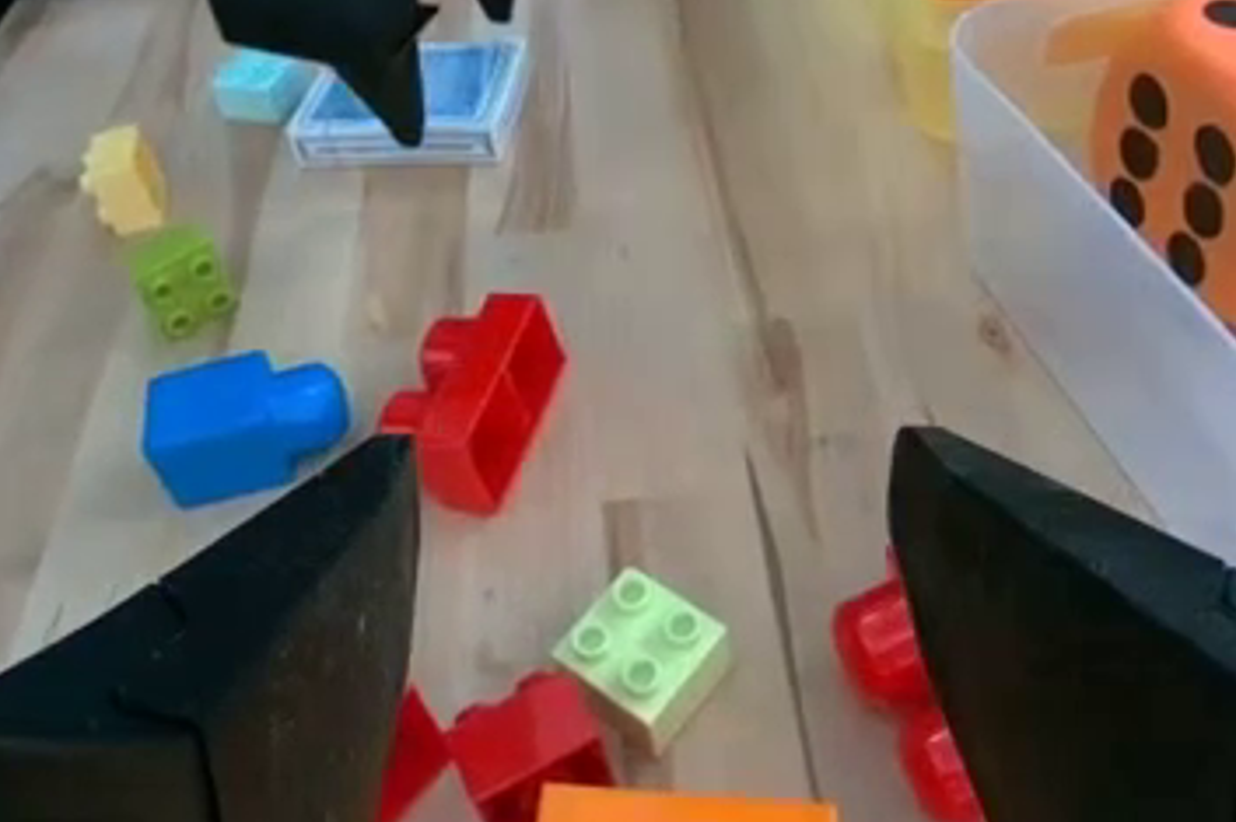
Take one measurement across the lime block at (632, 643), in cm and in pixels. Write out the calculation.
Physical size ≈ 3.6 cm
Endpoints: (590, 608), (703, 702)
Apparent size = √((703 − 590)² + (702 − 608)²) = 147 px
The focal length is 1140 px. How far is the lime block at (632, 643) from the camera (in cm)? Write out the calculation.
Distance = focal length × physical size ÷ apparent size = 1140 × 3.6 ÷ 147 = 27.9 cm
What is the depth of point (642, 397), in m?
0.364
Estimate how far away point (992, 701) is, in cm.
8.7
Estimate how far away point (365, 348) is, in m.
0.401
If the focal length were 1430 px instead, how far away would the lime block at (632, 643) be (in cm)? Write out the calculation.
Distance = focal length × physical size ÷ apparent size = 1430 × 3.6 ÷ 147 = 35.0 cm
